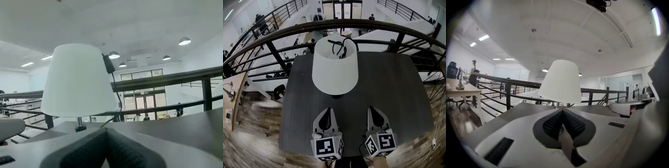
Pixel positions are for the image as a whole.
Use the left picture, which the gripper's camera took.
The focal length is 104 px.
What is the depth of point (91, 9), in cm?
307.6
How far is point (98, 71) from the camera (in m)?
0.250
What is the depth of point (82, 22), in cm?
359.9
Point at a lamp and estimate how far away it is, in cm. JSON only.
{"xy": [79, 79], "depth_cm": 21.9}
